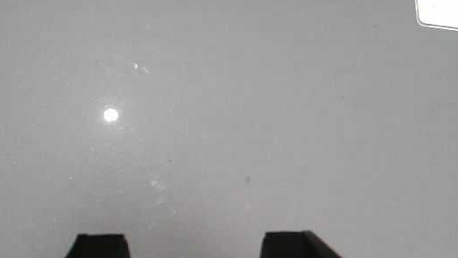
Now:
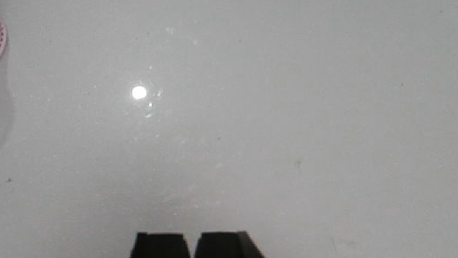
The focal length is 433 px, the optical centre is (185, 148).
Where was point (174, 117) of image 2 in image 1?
[125, 142]
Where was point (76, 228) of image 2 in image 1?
out of view
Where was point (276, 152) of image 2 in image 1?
[227, 168]
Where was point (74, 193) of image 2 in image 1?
[27, 226]
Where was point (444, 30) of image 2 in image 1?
[377, 42]
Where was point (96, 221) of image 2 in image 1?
[51, 252]
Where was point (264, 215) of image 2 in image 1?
[218, 231]
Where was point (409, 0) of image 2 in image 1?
[343, 15]
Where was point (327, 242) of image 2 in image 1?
hidden
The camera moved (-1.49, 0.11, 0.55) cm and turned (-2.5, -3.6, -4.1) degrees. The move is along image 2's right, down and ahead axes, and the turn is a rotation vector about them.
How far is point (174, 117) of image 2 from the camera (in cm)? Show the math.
Match in image 1: (125, 142)
Lens distortion: small
Without the rotation = (125, 142) rotated by (2.5, 3.6, 4.1) degrees = (154, 120)
Parallax in x = 154 - 174 = -20 px
Pixels from centre = 154 - 185 = -31 px
Depth = (focal length * move right - pixels from centre * move ahead) / parallax = (433 * (-1.49) - (-31) * 0.55) / (-20) = (-645.17 - (-17.05)) / (-20) = -628.12 / (-20) = 31.4 cm
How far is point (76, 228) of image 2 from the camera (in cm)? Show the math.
Match in image 1: out of view, so can't triangulate
Estimated depth: about 28.6 cm
